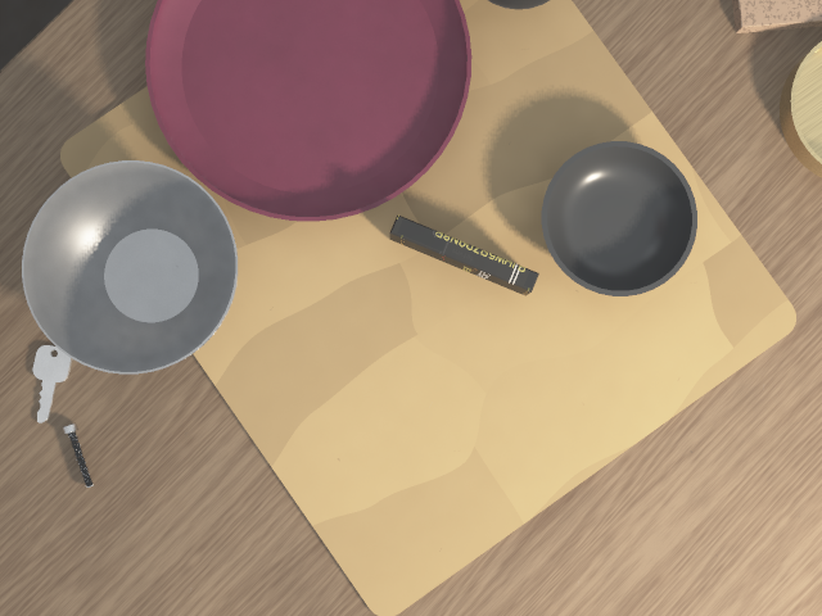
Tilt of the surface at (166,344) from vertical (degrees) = 37
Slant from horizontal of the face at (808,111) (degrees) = 0
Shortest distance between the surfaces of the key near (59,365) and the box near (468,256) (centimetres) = 18.7
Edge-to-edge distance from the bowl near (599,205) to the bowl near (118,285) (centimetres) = 16.3
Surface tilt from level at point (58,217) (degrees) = 69
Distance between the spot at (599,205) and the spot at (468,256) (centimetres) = 8.5
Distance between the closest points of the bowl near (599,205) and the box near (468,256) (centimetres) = 1.1
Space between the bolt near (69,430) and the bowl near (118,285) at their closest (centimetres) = 5.0
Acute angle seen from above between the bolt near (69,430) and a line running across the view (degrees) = 70
